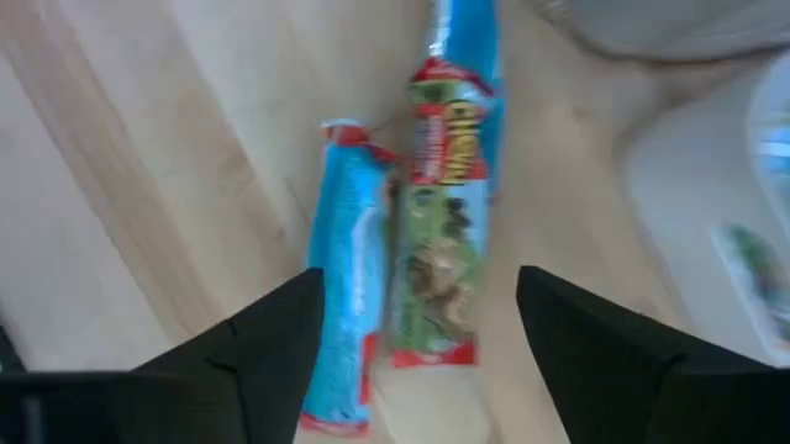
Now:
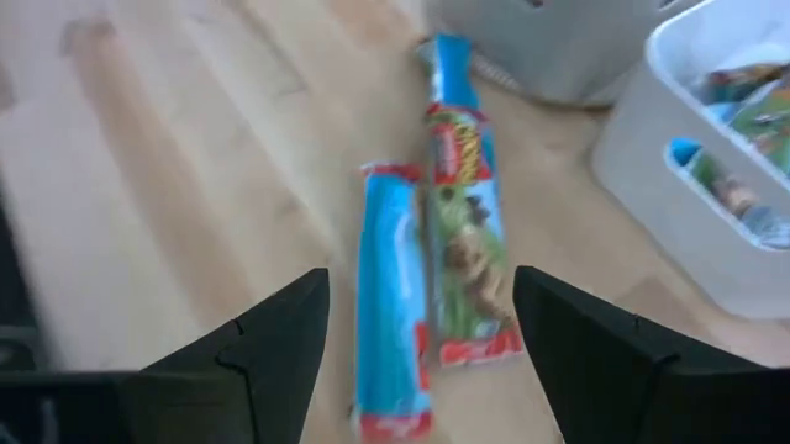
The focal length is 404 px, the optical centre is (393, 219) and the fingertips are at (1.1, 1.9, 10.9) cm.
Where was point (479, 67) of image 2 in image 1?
out of view
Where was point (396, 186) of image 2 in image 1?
[361, 174]
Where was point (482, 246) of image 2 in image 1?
[455, 259]
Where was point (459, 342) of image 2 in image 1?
[413, 351]
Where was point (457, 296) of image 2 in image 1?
[416, 309]
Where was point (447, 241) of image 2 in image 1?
[414, 250]
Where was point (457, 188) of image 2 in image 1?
[437, 188]
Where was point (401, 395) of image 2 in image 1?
[338, 404]
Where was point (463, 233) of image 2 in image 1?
[434, 244]
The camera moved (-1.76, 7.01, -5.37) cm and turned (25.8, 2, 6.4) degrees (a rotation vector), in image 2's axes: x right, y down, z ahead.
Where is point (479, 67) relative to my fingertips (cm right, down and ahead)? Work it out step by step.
In image 1: out of view, so can't triangulate
Depth ≈ 25.5 cm
Right of the camera = (x − centre x) × depth ÷ focal length = (479 − 393) × 25.5 ÷ 404 = 5.4 cm
Down from the camera = (y − centre y) × depth ÷ focal length = (67 − 219) × 25.5 ÷ 404 = -9.6 cm
From the fingertips = (right, down, depth) − fingertips = (5.4, -9.6, 25.5) − (1.1, 1.9, 10.9) = (4.3, -11.5, 14.6) cm
Between the fingers? no
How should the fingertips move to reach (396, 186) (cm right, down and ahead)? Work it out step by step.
In image 1: (361, 174)
Lens distortion: small
With the camera's turn undone = (361, 174) rotated by (-25.8, -2, -6.4) degrees = (350, 367)
Parallax in y = 367 − 186 = 181 px
Pixels from centre = 367 − 219 = 148 px
Depth = (focal length × move down − pixels from centre × move ahead) ÷ parallax = (404 × 7.01 − 148 × (-5.37)) ÷ 181 = (2832.04 − (-794.76)) ÷ 181 = 3626.8 ÷ 181 = 20.0 cm
Right of the camera = (x − centre x) × depth ÷ focal length = (396 − 393) × 20.0 ÷ 404 = 0.1 cm
Down from the camera = (y − centre y) × depth ÷ focal length = (186 − 219) × 20.0 ÷ 404 = -1.6 cm
From the fingertips = (right, down, depth) − fingertips = (0.1, -1.6, 20.0) − (1.1, 1.9, 10.9) = (-1.0, -3.5, 9.1) cm
Between the fingers? no
